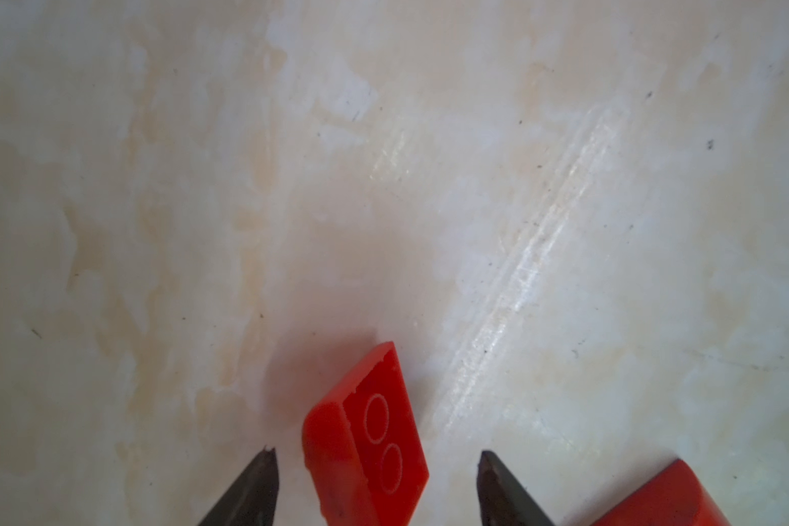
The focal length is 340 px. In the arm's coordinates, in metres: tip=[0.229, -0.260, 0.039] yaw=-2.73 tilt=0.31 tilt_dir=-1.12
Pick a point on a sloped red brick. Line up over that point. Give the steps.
Sloped red brick: at (366, 465)
Spot straight below the gripper: (374, 469)
Offset right in the image ≈ -0.002 m
Offset up in the image ≈ 0.004 m
Image right, in the arm's axes = (cos(yaw), sin(yaw)) = (cos(-2.73), sin(-2.73)) = (-0.916, -0.400)
Image up, in the arm's axes = (-sin(yaw), cos(yaw)) = (0.400, -0.916)
Move = offset right * image right + offset up * image up = -0.002 * (-0.916, -0.400) + 0.004 * (0.400, -0.916) = (0.003, -0.003) m
Goal = tip + move = (0.229, -0.260) + (0.003, -0.003) = (0.232, -0.263) m
Length of the move = sqrt(0.003^2 + (-0.003)^2) = 0.004 m
Already lined up (within 0.02 m)? 0.004 < 0.02, so yes
